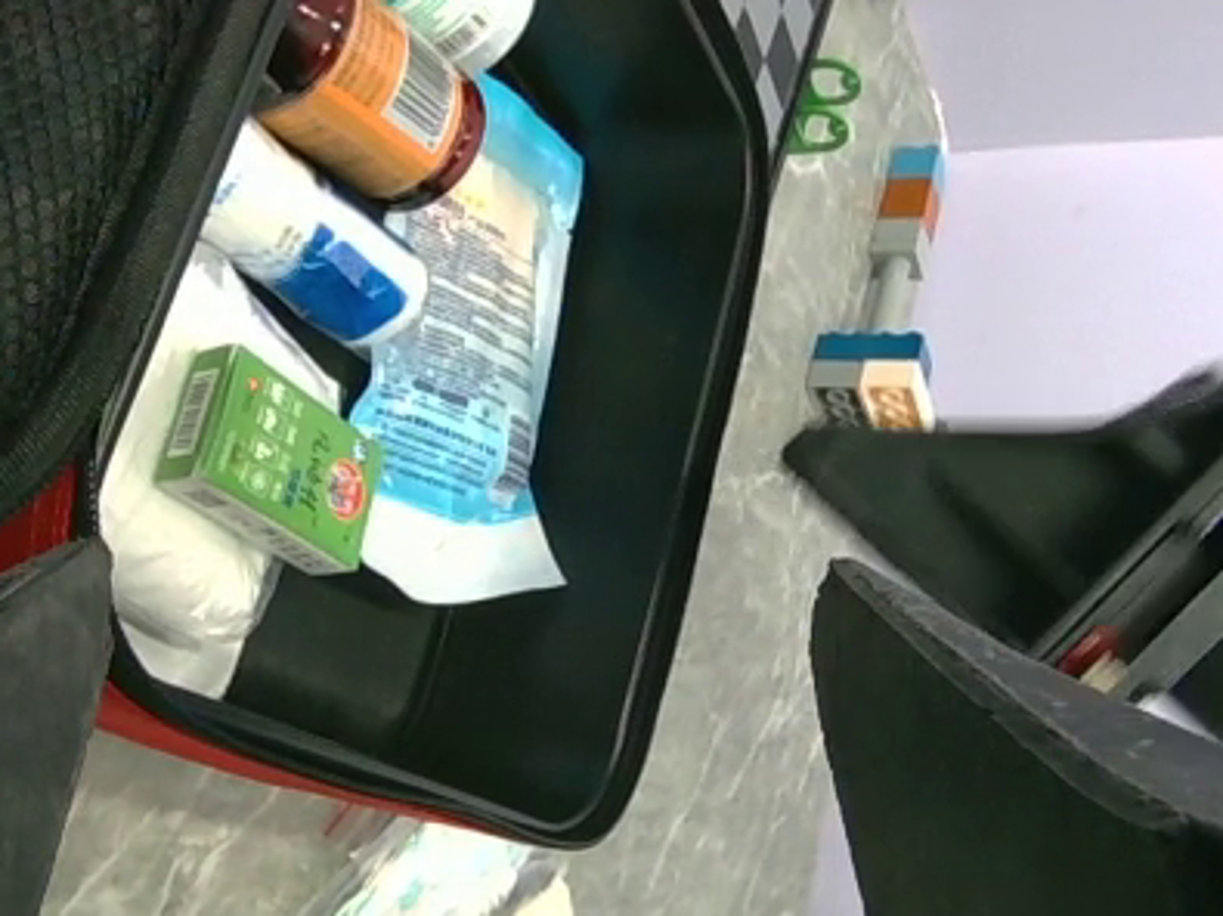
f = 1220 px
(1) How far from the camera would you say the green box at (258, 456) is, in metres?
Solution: 0.282 m.
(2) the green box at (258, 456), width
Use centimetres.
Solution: Approximately 3.8 cm.
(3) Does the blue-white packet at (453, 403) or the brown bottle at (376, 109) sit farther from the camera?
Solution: The blue-white packet.
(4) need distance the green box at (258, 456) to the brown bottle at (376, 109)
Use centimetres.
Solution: approx 9.1 cm
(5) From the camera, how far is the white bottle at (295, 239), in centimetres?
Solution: 29.5 cm from the camera.
